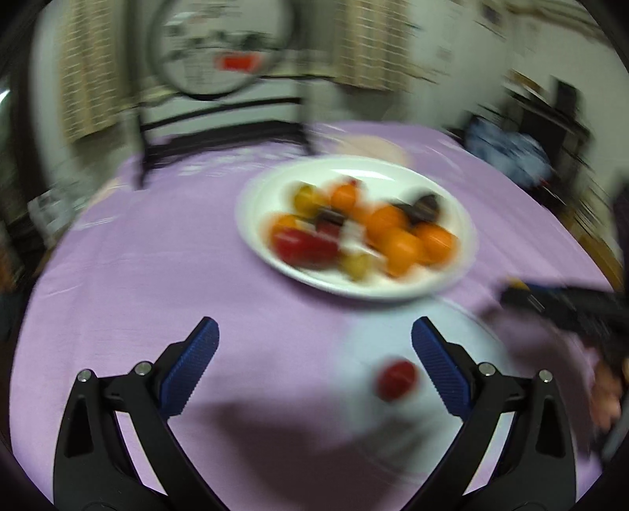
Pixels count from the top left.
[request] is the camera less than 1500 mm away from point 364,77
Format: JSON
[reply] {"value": true}
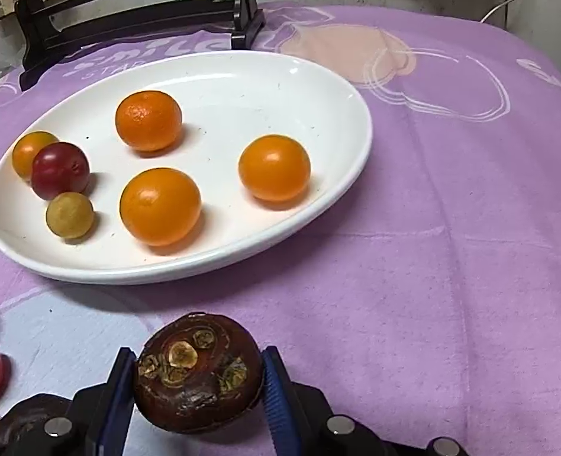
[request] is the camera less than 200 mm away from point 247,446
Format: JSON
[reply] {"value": true}
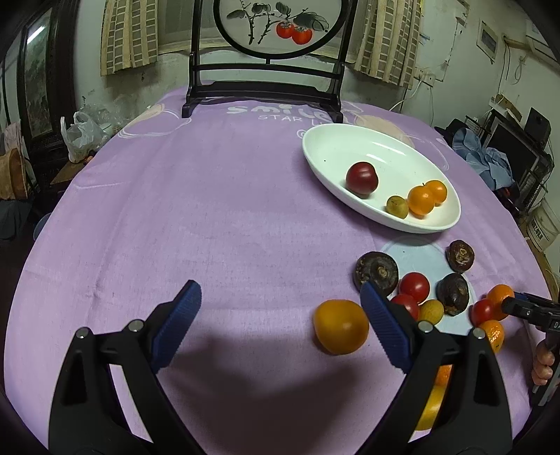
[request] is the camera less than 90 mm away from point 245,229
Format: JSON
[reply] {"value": false}
